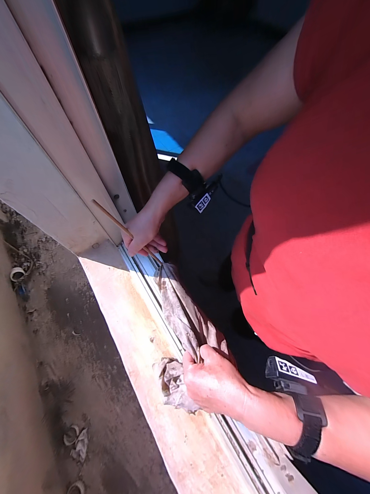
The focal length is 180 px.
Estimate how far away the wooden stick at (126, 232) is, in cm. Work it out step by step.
Edge pixels: (92, 200), (162, 264)
Physical span ~ 19.9 cm
Apparent span = sqrt((162 - 92)**2 + (264 - 200)**2) = 95 px
Distance = focal length * physical span / apparent span = 180 * 19.9 / 95 = 37.7 cm
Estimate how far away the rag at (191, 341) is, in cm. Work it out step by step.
Edge pixels: (172, 264), (171, 406)
Physical span ~ 29.9 cm
Apparent span = sqrt((172 - 171)**2 + (406 - 264)**2) = 142 px
Distance = focal length * physical span / apparent span = 180 * 29.9 / 142 = 37.9 cm
